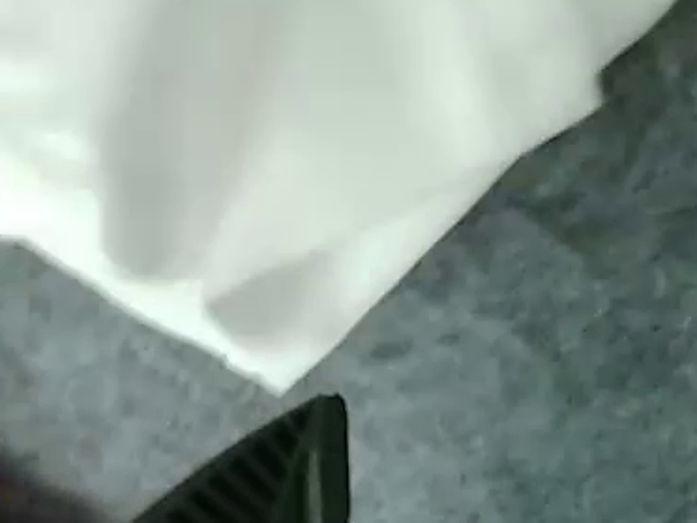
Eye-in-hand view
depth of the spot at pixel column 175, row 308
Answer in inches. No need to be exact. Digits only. 5
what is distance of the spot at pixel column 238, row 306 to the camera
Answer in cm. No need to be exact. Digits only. 14
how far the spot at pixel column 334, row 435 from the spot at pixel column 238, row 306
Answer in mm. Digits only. 28
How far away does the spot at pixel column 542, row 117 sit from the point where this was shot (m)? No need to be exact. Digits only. 0.13
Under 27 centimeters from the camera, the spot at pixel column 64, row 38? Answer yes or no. yes
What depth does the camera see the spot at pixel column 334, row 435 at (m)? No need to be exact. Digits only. 0.12
